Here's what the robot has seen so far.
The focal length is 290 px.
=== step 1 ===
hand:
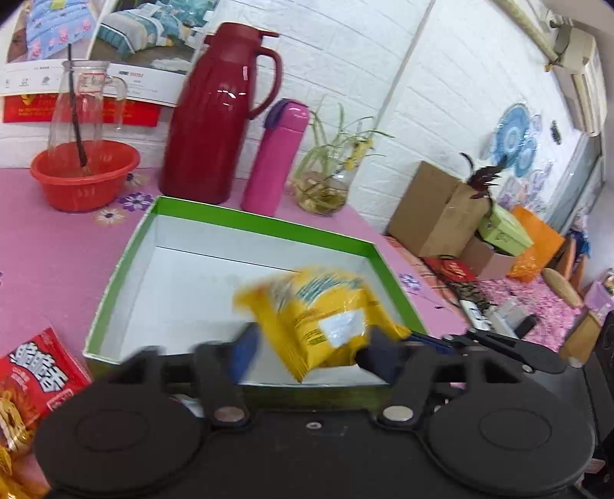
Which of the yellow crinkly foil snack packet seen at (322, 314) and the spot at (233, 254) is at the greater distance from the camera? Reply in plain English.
The spot at (233, 254) is further.

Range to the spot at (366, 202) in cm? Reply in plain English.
77.0 cm, roughly.

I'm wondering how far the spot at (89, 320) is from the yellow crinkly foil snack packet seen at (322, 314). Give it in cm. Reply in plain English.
21.6 cm

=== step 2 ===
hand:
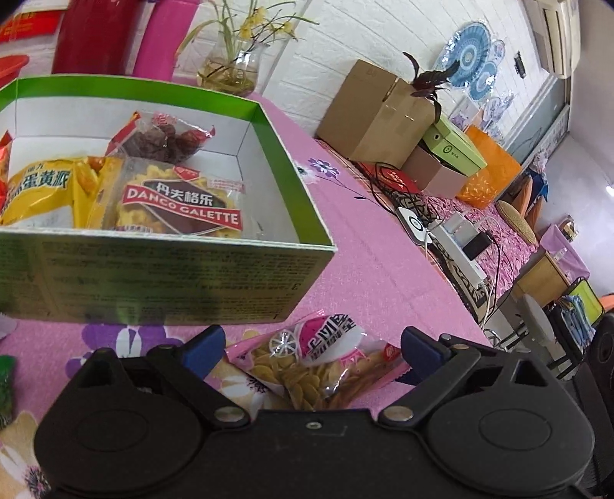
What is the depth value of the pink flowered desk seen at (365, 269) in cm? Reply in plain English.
That's 26.2 cm.

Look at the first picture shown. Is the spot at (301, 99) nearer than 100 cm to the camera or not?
Yep

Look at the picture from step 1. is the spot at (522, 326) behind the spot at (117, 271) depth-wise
Yep

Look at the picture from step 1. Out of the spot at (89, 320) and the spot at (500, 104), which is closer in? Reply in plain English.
It's the spot at (89, 320).

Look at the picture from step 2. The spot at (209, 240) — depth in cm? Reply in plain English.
It's about 10.3 cm away.

